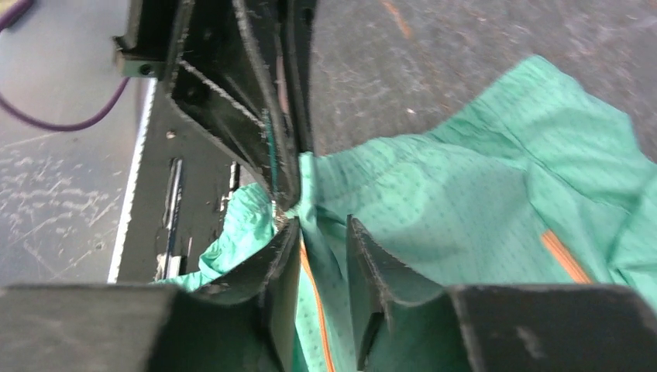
<question>How close are the fingertips to the orange zipper at (562, 255), distance-wise?</question>
<answer>0.152 metres</answer>
